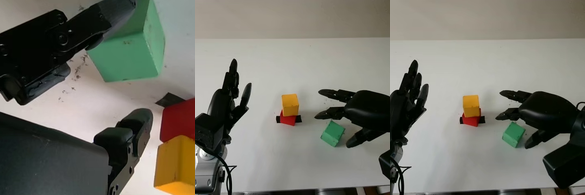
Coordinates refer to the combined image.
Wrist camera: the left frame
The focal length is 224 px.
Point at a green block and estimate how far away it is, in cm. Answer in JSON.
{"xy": [130, 43], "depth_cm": 15.3}
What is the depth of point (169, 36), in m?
0.199
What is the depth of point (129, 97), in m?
0.286
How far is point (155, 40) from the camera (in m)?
0.167
